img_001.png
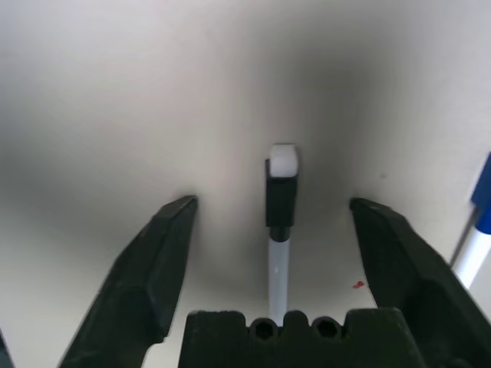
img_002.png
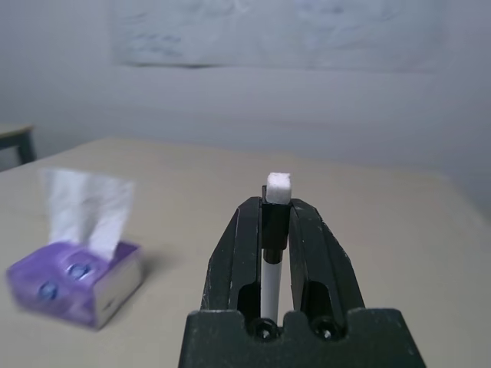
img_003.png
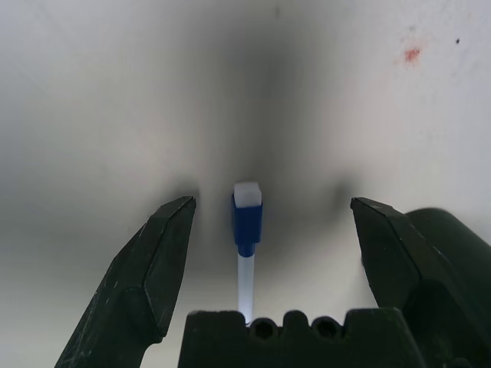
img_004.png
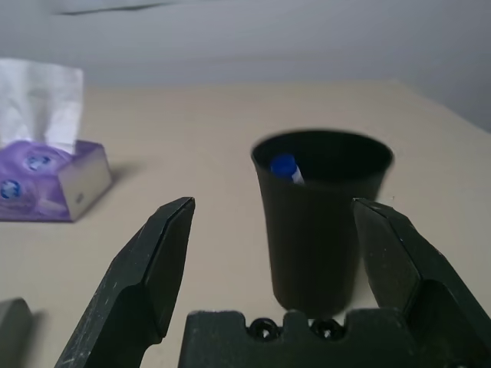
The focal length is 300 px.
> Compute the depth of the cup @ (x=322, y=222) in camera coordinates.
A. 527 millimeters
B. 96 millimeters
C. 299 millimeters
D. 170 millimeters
D
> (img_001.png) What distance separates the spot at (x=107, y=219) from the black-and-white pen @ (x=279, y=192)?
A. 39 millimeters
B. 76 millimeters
B
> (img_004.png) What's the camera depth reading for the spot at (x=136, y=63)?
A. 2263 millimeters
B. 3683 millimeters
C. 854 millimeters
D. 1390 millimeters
D
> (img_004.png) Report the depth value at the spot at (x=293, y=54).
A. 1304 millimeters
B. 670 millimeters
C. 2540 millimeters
A
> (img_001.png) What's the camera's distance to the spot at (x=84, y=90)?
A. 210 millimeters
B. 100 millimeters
B
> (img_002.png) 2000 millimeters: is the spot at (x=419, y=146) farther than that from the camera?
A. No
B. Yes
A
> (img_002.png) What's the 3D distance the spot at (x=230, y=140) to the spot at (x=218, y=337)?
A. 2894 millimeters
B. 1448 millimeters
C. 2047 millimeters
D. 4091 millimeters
B
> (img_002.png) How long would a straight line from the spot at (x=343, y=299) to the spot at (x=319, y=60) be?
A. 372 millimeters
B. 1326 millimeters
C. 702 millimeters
B
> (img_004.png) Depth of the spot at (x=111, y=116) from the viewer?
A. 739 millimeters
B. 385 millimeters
A
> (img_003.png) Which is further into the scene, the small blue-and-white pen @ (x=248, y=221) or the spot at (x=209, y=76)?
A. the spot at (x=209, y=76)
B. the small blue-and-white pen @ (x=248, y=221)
B
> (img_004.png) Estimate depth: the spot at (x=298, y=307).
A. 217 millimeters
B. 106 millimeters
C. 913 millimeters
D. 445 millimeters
A
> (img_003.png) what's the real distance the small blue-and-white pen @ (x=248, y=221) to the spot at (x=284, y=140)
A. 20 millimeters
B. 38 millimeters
B
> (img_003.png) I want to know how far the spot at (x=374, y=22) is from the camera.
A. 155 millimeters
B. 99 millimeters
B
